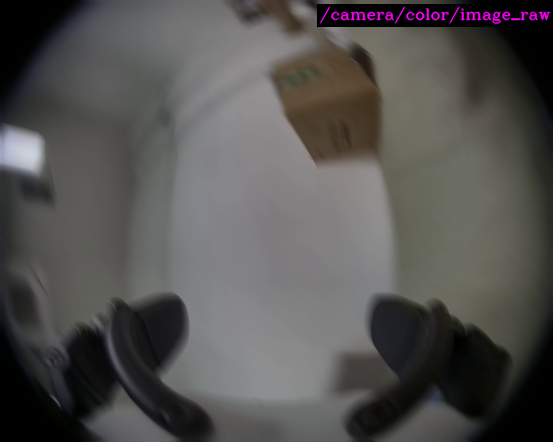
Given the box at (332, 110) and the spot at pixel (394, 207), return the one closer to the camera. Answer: Of the spot at pixel (394, 207) and the box at (332, 110), the one nearer the lens is the box at (332, 110).
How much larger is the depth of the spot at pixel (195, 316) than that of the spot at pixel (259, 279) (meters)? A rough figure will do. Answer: Seen from the camera, the spot at pixel (195, 316) lies further off than the spot at pixel (259, 279) by about 0.4 m.
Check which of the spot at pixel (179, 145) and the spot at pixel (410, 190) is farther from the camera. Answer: Between the spot at pixel (179, 145) and the spot at pixel (410, 190), the one lying at greater depth is the spot at pixel (179, 145).
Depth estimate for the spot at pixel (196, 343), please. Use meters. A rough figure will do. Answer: The spot at pixel (196, 343) appears at a camera distance of 1.7 m.
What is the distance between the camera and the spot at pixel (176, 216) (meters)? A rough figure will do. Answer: The range from the camera to the spot at pixel (176, 216) is 2.1 m.
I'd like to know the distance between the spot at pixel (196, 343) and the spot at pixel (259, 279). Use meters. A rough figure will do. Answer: The distance separating the spot at pixel (196, 343) and the spot at pixel (259, 279) is roughly 1.6 m.
